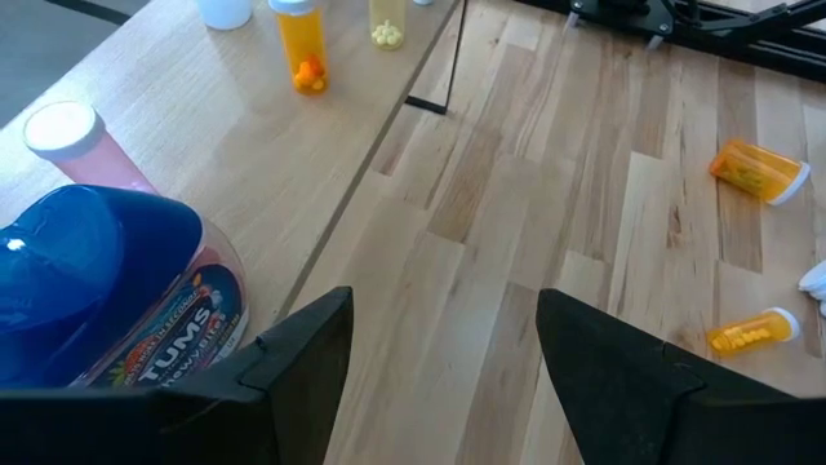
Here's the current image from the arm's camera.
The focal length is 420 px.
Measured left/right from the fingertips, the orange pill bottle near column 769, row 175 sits 0.328 m right.
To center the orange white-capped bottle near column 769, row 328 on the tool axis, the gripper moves 0.275 m right and 0.129 m down.
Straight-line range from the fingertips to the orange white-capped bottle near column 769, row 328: 0.359 m.
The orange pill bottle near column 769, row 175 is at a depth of 0.396 m.
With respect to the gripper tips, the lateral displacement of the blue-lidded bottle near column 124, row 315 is 0.089 m left.
